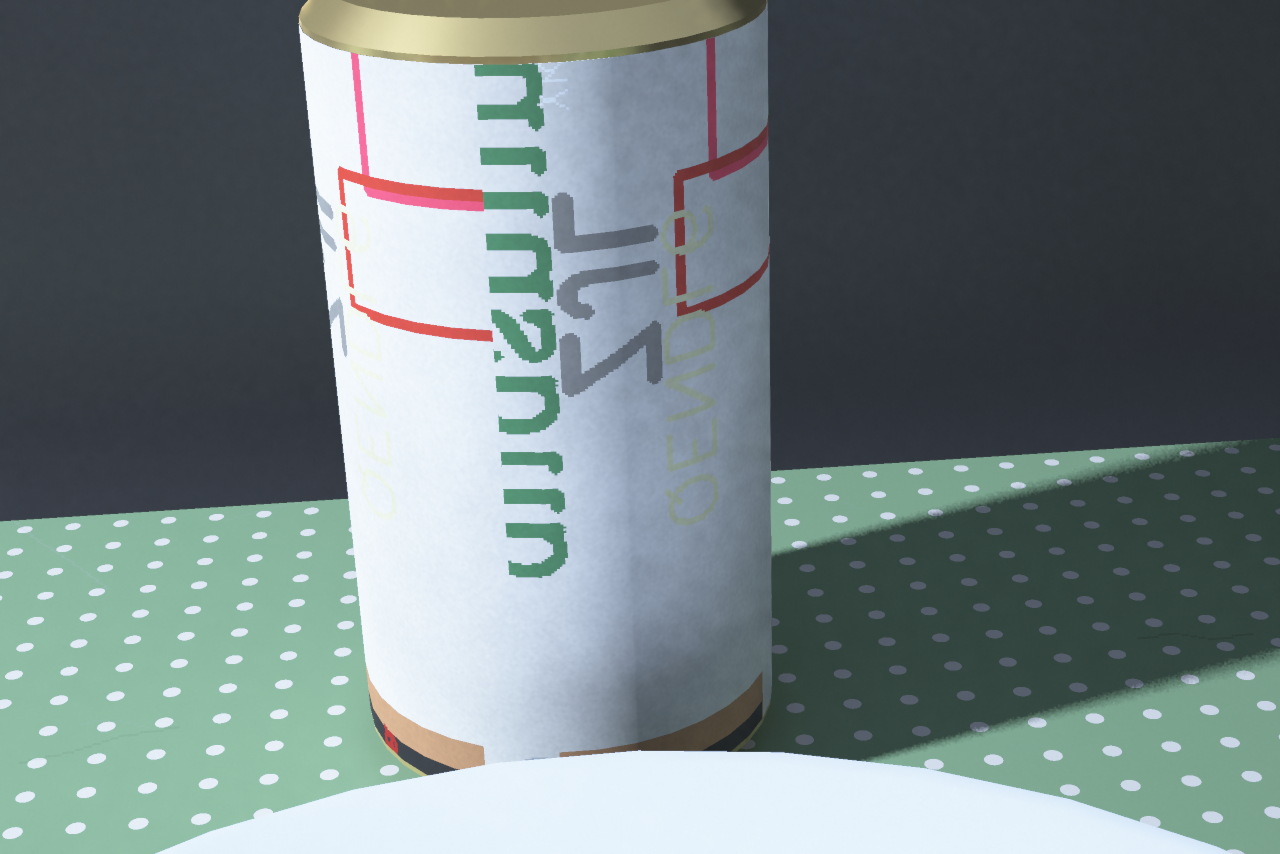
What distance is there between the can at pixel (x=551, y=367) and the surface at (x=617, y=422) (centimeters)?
1.3 cm
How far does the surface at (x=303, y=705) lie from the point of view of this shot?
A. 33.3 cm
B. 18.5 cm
A.
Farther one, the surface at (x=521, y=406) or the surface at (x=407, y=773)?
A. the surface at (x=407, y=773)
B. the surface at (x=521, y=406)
A.
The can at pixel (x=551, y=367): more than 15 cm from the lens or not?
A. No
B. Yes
B.
